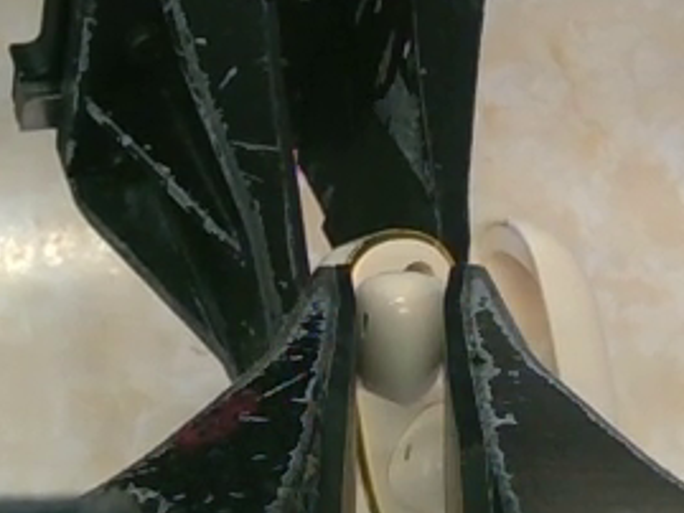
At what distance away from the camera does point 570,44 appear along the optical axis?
0.60 m

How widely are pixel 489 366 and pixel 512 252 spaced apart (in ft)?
0.23

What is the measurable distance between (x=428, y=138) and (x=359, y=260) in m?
0.03

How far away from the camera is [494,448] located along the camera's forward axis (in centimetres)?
8.8

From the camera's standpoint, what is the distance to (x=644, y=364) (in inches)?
20.83

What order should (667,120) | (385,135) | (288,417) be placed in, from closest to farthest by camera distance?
(288,417) → (385,135) → (667,120)

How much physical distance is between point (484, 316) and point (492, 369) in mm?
17

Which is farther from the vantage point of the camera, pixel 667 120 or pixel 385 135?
pixel 667 120

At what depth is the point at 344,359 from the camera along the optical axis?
110 mm

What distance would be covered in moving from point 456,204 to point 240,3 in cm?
5.3

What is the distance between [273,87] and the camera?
0.18 m

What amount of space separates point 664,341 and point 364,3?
0.37 m

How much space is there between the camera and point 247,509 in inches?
2.99

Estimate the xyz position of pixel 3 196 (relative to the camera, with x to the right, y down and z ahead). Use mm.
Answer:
(-151, -28, 511)

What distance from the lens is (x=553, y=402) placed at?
98 mm

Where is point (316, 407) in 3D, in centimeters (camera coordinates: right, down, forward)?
(-0.2, 1.3, 9.8)

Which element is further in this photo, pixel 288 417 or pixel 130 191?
pixel 130 191

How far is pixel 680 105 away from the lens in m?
0.59

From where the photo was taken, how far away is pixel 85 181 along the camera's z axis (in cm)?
22.3

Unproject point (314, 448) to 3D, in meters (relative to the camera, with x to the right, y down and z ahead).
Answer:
(-0.002, 0.015, 0.091)

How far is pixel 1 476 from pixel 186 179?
0.30m

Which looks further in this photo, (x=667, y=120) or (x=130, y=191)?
(x=667, y=120)

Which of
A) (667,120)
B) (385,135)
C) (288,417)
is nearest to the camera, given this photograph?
(288,417)
